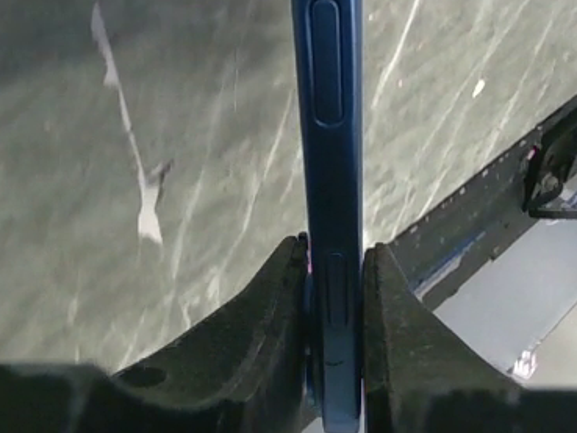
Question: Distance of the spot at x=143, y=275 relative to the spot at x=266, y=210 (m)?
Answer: Looks like 0.051 m.

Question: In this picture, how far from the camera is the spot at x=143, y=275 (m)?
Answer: 0.227 m, roughly.

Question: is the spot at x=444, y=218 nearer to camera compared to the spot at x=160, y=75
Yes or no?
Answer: no

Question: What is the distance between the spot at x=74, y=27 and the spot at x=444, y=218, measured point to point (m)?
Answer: My estimate is 0.267 m.

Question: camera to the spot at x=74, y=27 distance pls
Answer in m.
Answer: The spot at x=74, y=27 sits about 0.156 m away.

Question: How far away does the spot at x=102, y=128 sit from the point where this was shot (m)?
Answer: 0.179 m from the camera.

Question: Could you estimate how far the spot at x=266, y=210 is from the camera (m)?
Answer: It's 0.253 m away.

